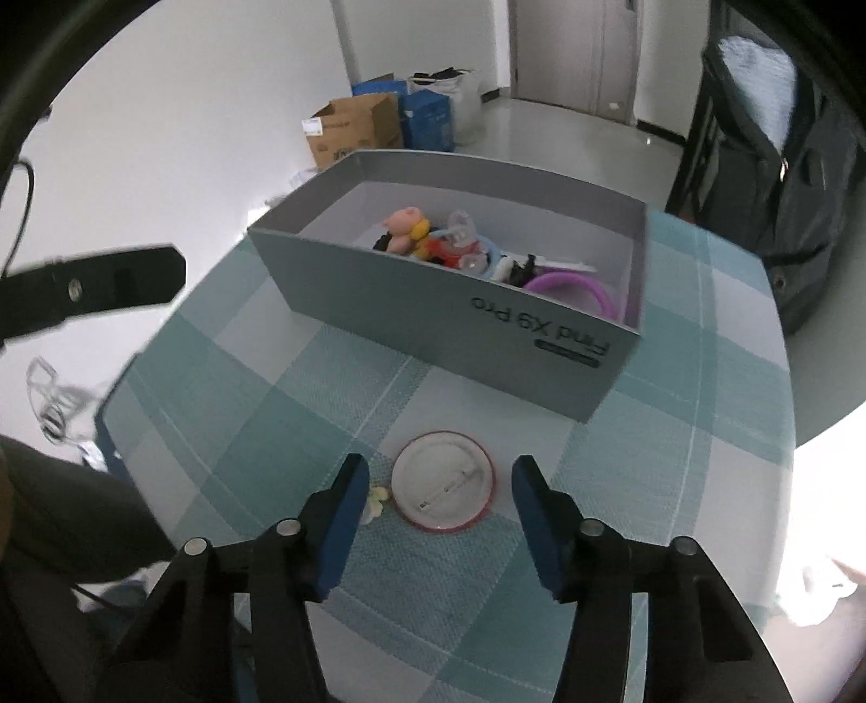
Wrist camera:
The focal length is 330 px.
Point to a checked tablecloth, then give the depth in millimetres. column 303, row 411, 154 mm
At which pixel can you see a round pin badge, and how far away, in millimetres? column 443, row 480, 129 mm
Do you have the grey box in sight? yes
